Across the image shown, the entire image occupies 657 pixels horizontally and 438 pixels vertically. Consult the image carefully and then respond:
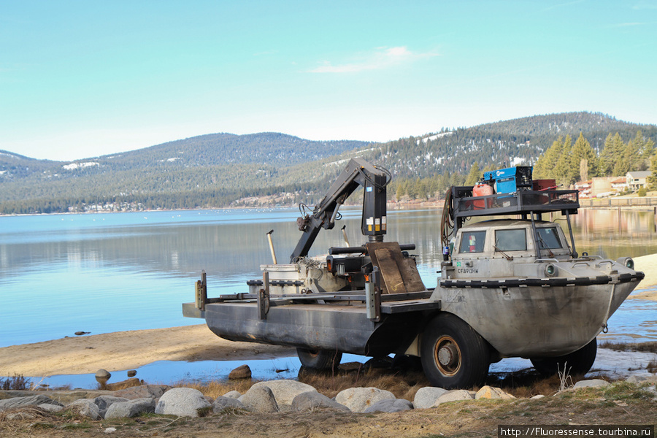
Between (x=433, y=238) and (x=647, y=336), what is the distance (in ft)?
135

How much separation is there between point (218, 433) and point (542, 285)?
5351mm

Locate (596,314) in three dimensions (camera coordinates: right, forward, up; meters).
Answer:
(4.19, 10.28, -1.49)

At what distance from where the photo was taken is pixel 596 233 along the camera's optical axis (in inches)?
2133

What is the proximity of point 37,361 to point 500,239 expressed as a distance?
1278cm

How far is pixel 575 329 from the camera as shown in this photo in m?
10.4

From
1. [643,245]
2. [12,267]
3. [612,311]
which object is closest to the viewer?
[612,311]

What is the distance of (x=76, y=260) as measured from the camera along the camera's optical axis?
2103 inches

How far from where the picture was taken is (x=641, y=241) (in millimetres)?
44938

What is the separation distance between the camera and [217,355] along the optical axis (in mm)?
17469

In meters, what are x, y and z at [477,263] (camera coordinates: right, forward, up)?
(2.53, 11.16, -0.75)

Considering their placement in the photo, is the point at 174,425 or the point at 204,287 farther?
the point at 204,287

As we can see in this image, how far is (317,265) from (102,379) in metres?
5.57

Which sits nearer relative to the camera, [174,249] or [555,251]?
[555,251]

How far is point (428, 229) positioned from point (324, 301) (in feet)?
192

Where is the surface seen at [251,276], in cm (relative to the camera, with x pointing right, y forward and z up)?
(-412, 3522, -307)

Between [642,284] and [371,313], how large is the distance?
18.1 m

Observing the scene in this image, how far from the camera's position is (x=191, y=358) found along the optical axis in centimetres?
1720

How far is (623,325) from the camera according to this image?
18109mm

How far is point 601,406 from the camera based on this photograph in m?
7.62

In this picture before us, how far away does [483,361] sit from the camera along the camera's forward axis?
1068 centimetres

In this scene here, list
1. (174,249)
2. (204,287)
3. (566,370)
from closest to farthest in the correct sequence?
(566,370)
(204,287)
(174,249)

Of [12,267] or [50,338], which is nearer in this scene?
[50,338]
